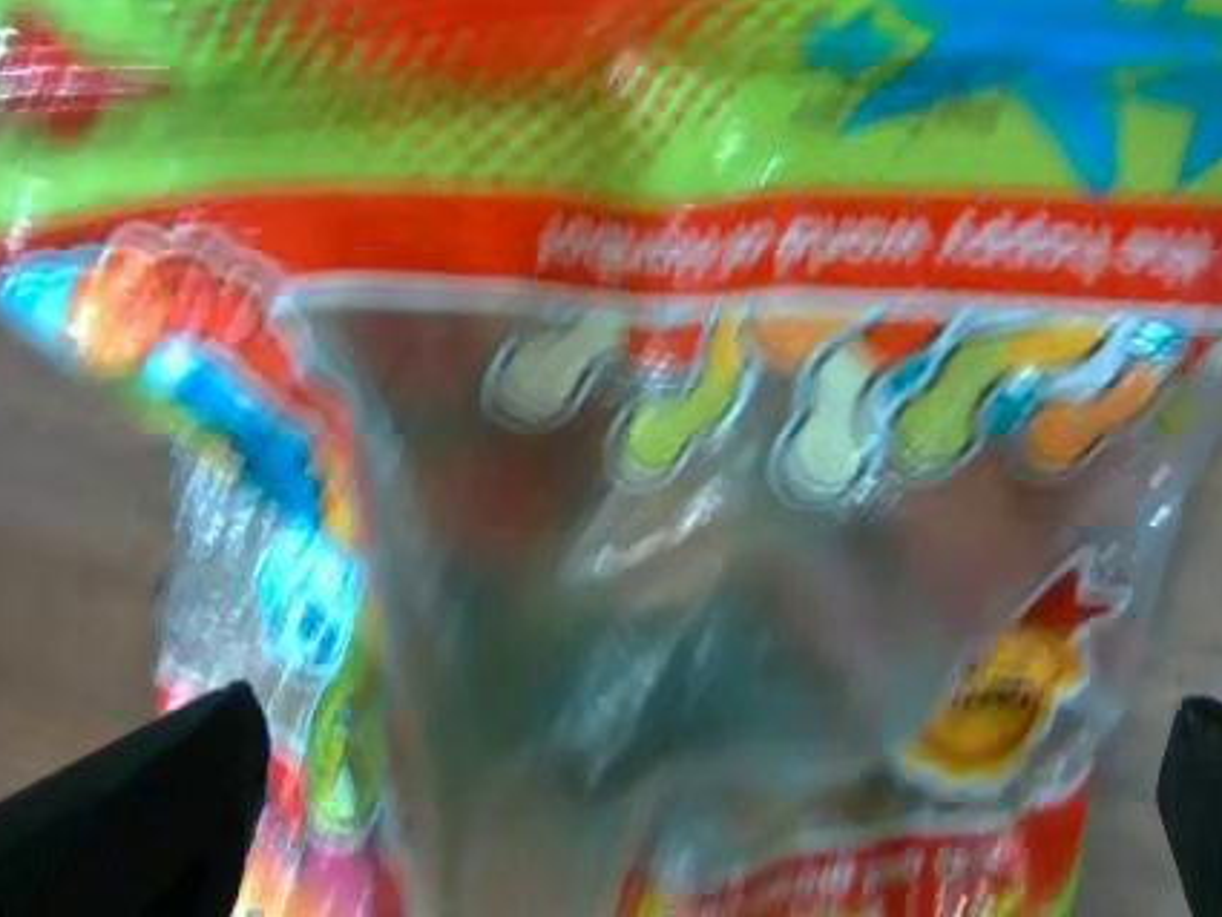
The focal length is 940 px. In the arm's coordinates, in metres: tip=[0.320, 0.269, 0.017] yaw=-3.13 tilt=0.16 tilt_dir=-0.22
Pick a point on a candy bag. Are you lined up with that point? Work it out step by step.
Candy bag: at (751, 429)
Spot straight below the gripper: (735, 639)
Error right in the picture ~ 0.001 m
Error up in the picture ~ 0.026 m
Picture right, in the arm's axes = (cos(yaw), sin(yaw)) = (cos(-3.13), sin(-3.13)) = (-1.000, -0.012)
Picture up, in the arm's axes = (-sin(yaw), cos(yaw)) = (0.012, -1.000)
Move = error right * picture right + error up * picture up = 0.001 * (-1.000, -0.012) + 0.026 * (0.012, -1.000) = (-0.001, -0.026) m
Target = tip + move = (0.320, 0.269) + (-0.001, -0.026) = (0.319, 0.243) m
Length of the move = sqrt((-0.001)**2 + (-0.026)**2) = 0.026 m
Lined up (within 0.02 m)? 0.026 >= 0.02, so no
